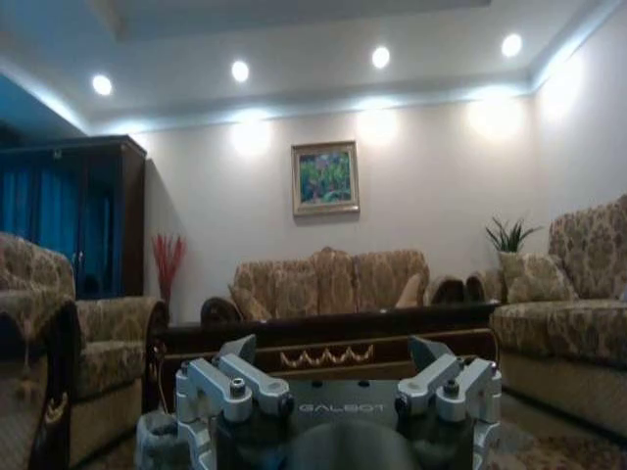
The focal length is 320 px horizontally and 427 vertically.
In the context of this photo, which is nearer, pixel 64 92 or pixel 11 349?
pixel 11 349

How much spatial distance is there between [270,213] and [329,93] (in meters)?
1.31

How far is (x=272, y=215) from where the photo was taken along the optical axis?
3.76 m

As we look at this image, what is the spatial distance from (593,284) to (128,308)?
3126 millimetres

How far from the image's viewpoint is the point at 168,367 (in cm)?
154.1

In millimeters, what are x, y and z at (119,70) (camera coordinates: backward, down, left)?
(-3353, -1345, 2102)

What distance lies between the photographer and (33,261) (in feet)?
6.63

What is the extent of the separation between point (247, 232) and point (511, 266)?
8.747 ft

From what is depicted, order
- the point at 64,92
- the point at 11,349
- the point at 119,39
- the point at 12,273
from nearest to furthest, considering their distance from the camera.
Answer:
the point at 11,349, the point at 12,273, the point at 119,39, the point at 64,92

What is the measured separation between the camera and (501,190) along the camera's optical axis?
370.6 centimetres

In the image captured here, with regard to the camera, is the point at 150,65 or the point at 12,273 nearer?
the point at 12,273

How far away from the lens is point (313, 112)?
391.6 cm

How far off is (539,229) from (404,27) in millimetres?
2300

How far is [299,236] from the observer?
3.72 meters

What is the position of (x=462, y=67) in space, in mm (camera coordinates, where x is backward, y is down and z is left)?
(-3696, -1514, -1710)

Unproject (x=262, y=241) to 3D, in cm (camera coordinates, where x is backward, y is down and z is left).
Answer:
(-371.9, 1.4, 63.8)

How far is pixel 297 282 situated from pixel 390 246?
3.870 feet

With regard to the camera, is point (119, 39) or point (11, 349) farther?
point (119, 39)

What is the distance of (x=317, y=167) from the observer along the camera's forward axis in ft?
12.47

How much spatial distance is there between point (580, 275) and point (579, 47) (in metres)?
2.08

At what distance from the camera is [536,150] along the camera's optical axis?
3738mm

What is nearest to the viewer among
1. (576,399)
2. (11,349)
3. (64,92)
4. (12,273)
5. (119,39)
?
(11,349)

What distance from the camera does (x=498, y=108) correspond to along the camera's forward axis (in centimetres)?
382.9
